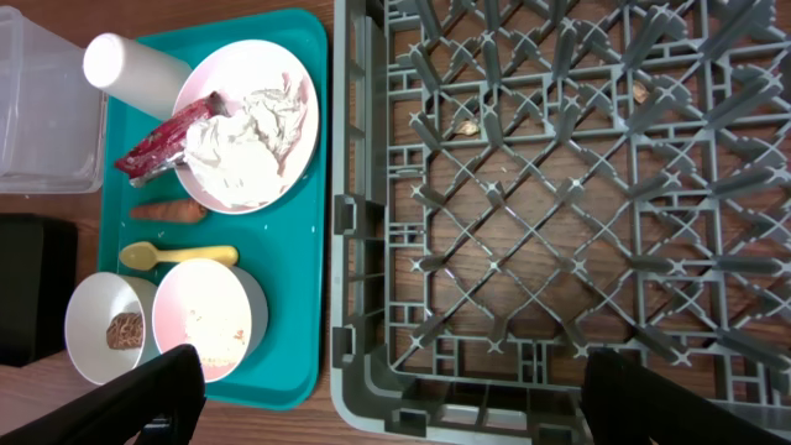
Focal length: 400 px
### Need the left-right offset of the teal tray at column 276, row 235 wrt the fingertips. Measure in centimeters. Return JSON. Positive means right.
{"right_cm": -12.3}

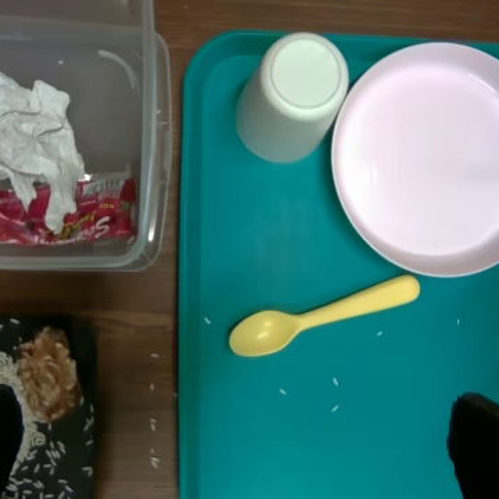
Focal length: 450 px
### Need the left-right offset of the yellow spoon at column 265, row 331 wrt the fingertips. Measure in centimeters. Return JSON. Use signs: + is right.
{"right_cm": 2.2}

